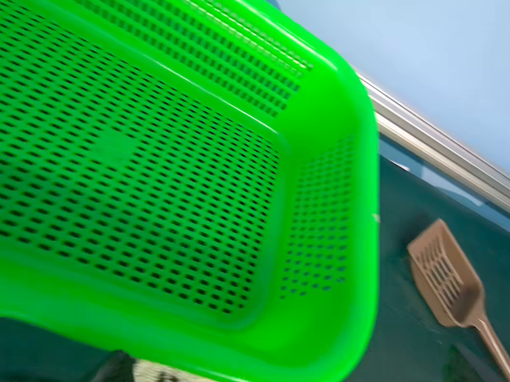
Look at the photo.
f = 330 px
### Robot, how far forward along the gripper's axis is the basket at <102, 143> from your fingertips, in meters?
around 0.160m

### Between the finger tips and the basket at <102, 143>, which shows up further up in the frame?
the basket at <102, 143>

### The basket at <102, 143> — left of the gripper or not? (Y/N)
Y

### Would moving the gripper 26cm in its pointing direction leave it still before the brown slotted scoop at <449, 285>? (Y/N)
N

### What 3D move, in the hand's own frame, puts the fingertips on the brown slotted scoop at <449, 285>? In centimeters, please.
17.5cm right / 18.9cm down / 19.4cm forward

